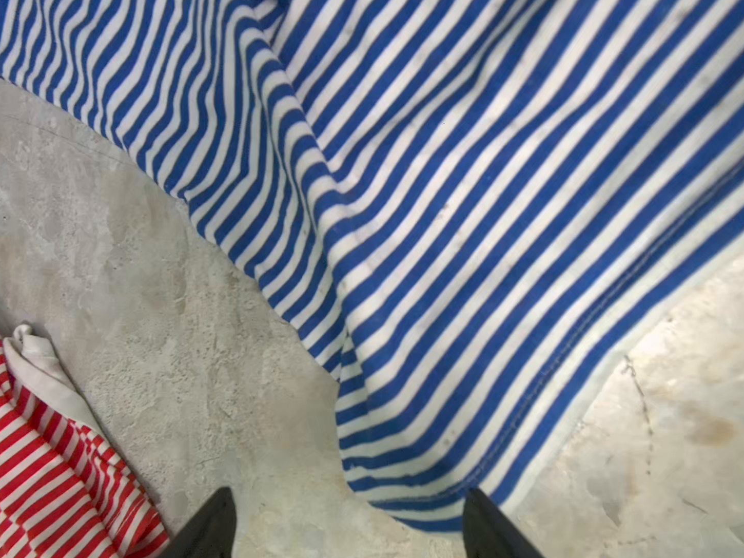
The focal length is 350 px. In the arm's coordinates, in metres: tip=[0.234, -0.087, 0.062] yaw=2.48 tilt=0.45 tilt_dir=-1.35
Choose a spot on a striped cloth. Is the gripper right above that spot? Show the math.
Striped cloth: at (473, 170)
Spot straight below the gripper: (386, 421)
Gap right in the image ≈ 0.026 m
Gap up in the image ≈ 0.089 m
Image right, in the arm's axes = (cos(yaw), sin(yaw)) = (cos(2.48), sin(2.48)) = (-0.789, 0.614)
Image up, in the arm's axes = (-sin(yaw), cos(yaw)) = (-0.614, -0.789)
Move = gap right × image right + gap up × image up = 0.026 × (-0.789, 0.614) + 0.089 × (-0.614, -0.789) = (-0.075, -0.054) m
Goal = tip + move = (0.234, -0.087) + (-0.075, -0.054) = (0.159, -0.141) m
Length of the move = √((-0.075)² + (-0.054)²) = 0.092 m
Lined up (within 0.02 m)? 0.092 ≥ 0.02, so no
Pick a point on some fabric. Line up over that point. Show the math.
Fabric: at (8, 501)
Spot straight below the gripper: (386, 421)
Gap right in the image ≈ -0.197 m
Gap up in the image ≈ -0.062 m
Image right, in the arm's axes = (cos(yaw), sin(yaw)) = (cos(2.48), sin(2.48)) = (-0.789, 0.614)
Image up, in the arm's axes = (-sin(yaw), cos(yaw)) = (-0.614, -0.789)
Move = gap right × image right + gap up × image up = -0.197 × (-0.789, 0.614) + (-0.062) × (-0.614, -0.789) = (0.194, -0.072) m
Goal = tip + move = (0.234, -0.087) + (0.194, -0.072) = (0.428, -0.159) m
Length of the move = √(0.194² + (-0.072)²) = 0.207 m
Lined up before the move (within 0.02 m)? 0.207 ≥ 0.02, so no
